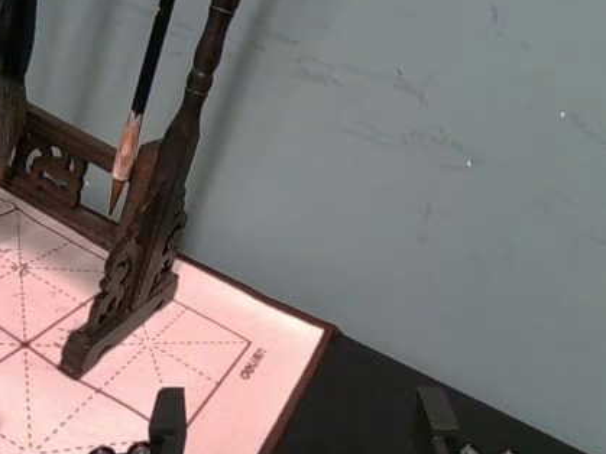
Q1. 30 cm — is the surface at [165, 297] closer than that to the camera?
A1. no

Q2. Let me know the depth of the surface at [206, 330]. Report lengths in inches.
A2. The depth is 14.5 in.

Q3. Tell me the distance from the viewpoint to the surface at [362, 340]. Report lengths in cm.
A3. It's about 42.7 cm away.

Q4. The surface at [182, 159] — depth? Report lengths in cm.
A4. It's roughly 28.9 cm from the lens.

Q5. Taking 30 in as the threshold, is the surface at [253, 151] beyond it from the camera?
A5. no

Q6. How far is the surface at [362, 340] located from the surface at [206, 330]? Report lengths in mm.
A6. It's about 123 mm.

